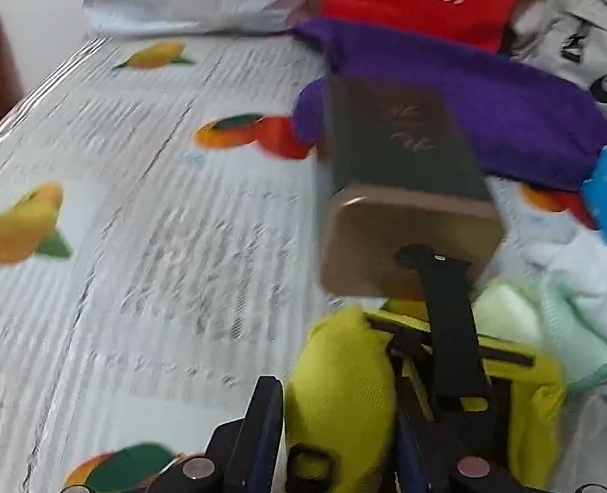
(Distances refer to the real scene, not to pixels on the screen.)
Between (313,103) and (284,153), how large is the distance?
39 mm

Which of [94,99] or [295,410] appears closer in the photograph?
[295,410]

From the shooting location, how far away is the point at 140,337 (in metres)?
0.174

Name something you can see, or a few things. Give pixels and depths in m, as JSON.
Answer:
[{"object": "bronze box", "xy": [401, 180], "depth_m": 0.171}, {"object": "table", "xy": [69, 247], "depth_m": 0.202}, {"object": "yellow pouch", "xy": [346, 424], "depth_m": 0.100}]

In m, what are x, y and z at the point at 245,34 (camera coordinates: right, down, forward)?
(-0.068, -0.241, 0.425)

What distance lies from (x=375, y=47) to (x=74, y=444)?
42.8 cm

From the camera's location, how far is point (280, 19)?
413mm

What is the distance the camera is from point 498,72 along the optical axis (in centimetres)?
42.0

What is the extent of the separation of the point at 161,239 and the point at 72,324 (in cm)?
6.6

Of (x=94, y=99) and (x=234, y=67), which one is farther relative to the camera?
(x=234, y=67)

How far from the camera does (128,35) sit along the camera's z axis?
401 millimetres

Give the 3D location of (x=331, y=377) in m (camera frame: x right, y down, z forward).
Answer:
(0.007, 0.034, 0.105)

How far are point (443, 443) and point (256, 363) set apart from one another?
0.348 feet

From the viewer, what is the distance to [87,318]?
17.6 centimetres

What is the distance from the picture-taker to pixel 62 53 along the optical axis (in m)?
0.563

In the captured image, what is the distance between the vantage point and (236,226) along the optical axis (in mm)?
226

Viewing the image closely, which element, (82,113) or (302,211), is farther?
(82,113)

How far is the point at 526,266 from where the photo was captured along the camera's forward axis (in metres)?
0.236
